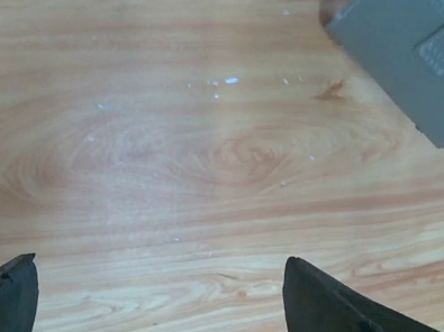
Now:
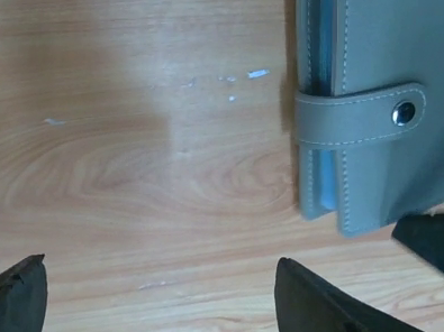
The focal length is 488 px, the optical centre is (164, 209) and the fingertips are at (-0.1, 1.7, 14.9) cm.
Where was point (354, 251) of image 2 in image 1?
[318, 219]
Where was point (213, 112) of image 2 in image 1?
[204, 106]
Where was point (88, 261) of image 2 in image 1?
[123, 216]
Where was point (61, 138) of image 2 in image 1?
[107, 118]
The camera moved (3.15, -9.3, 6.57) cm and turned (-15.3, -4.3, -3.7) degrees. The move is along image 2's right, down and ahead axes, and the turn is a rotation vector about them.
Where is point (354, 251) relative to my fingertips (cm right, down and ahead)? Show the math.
Same point in image 1: (318, 219)
Lens distortion: small
Without the rotation = (318, 219) rotated by (15.3, 4.3, 3.7) degrees = (368, 97)
Disparity in y = 97 - 251 = -154 px
Pixels from centre = 97 - 209 = -112 px
Depth = (focal length × move down - pixels from centre × move ahead) / disparity = (488 × (-9.3) - (-112) × 6.57) / (-154) = (-4538.4 - (-735.84)) / (-154) = -3802.56 / (-154) = 24.7 cm
Right of the camera = (x - centre x) × depth / focal length = (354 - 164) × 24.7 / 488 = 9.6 cm
Down from the camera = (y - centre y) × depth / focal length = (251 - 209) × 24.7 / 488 = 2.1 cm
Offset = (right, down, depth) - fingertips = (9.6, 2.1, 24.7) - (-0.1, 1.7, 14.9) = (9.7, 0.4, 9.8) cm
Between the fingers? no
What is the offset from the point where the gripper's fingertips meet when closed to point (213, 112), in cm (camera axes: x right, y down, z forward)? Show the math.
Same point in image 1: (204, 106)
Lens distortion: small
Without the rotation = (204, 106) rotated by (15.3, 4.3, 3.7) degrees = (259, -39)
Disparity in y = -39 - 112 = -151 px
Pixels from centre = -39 - 209 = -248 px
Depth = (focal length × move down - pixels from centre × move ahead) / disparity = (488 × (-9.3) - (-248) × 6.57) / (-151) = (-4538.4 - (-1629.36)) / (-151) = -2909.04 / (-151) = 19.3 cm
Right of the camera = (x - centre x) × depth / focal length = (213 - 164) × 19.3 / 488 = 1.9 cm
Down from the camera = (y - centre y) × depth / focal length = (112 - 209) × 19.3 / 488 = -3.8 cm
Offset = (right, down, depth) - fingertips = (1.9, -3.8, 19.3) - (-0.1, 1.7, 14.9) = (2.0, -5.5, 4.4) cm
Between the fingers? no
